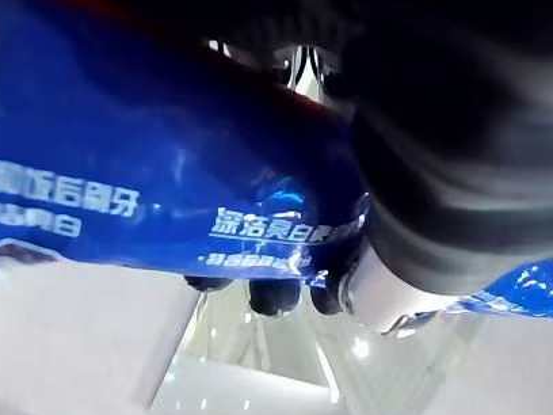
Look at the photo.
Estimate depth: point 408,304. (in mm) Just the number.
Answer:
93
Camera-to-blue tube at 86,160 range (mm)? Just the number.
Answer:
88
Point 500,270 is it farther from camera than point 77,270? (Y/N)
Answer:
N.
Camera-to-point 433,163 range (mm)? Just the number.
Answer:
66
